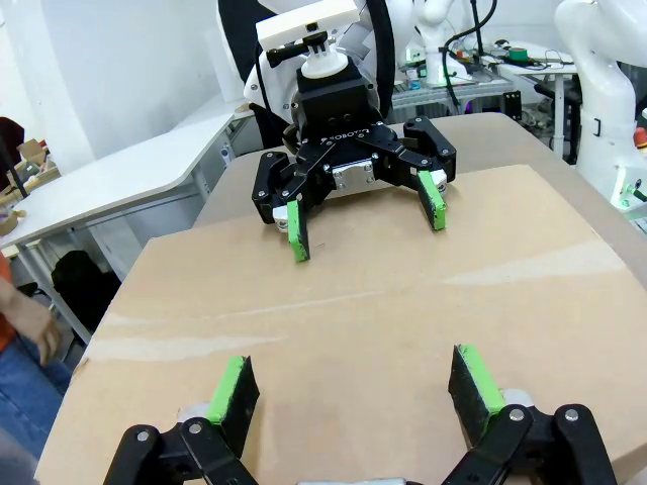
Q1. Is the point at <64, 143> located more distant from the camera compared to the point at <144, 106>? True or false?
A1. False.

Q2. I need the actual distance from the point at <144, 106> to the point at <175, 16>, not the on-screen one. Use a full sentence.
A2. Taking depth into account, the point at <144, 106> and the point at <175, 16> are 0.85 metres apart.

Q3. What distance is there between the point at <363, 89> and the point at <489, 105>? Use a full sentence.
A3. The segment joining the point at <363, 89> and the point at <489, 105> has a length of 1.91 metres.

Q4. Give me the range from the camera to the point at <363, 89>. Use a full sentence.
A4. Along the camera's viewing axis, the point at <363, 89> is 0.25 metres out.

